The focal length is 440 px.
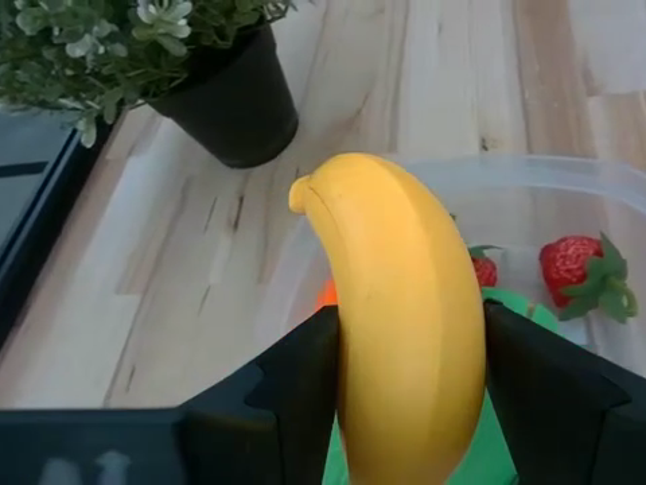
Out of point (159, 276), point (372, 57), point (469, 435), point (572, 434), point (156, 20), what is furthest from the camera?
point (372, 57)

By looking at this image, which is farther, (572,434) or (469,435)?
(469,435)

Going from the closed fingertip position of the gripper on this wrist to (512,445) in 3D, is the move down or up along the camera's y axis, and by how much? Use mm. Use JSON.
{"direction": "down", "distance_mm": 21}

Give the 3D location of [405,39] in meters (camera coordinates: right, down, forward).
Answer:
(0.061, -0.149, 0.317)

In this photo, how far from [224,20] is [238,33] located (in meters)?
0.042

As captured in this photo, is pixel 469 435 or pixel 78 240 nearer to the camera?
pixel 469 435

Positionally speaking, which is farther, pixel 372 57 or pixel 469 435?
pixel 372 57

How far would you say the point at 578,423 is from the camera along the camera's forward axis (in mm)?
60

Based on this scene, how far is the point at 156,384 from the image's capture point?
0.793 feet

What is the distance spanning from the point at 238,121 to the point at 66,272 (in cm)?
16.2

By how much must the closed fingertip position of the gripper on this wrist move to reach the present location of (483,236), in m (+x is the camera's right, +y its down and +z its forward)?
(0.062, -0.023, 0.110)

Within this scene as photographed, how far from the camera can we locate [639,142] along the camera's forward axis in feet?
0.696

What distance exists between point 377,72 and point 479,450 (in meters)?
0.259

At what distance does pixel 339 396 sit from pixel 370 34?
0.312 metres

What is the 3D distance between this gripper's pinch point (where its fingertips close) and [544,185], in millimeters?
105

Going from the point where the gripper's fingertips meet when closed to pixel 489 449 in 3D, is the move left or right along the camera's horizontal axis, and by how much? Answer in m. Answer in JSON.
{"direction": "right", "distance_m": 0.029}

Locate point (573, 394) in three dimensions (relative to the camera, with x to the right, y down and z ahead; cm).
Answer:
(3.8, 2.3, 6.1)

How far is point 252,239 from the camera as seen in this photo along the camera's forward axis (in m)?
0.271

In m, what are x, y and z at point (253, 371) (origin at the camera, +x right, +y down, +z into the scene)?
(-0.011, 0.021, 0.072)

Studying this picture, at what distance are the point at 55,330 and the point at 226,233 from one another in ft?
0.404

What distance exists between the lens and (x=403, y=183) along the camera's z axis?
10.3 centimetres

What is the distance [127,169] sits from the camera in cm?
34.9

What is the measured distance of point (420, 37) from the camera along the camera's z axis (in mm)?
313

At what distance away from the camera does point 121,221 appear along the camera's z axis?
320 millimetres

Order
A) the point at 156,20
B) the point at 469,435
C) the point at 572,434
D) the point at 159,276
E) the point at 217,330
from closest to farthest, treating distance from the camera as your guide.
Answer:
the point at 572,434
the point at 469,435
the point at 156,20
the point at 217,330
the point at 159,276

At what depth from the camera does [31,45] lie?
0.606ft

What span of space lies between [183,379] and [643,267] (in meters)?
0.233
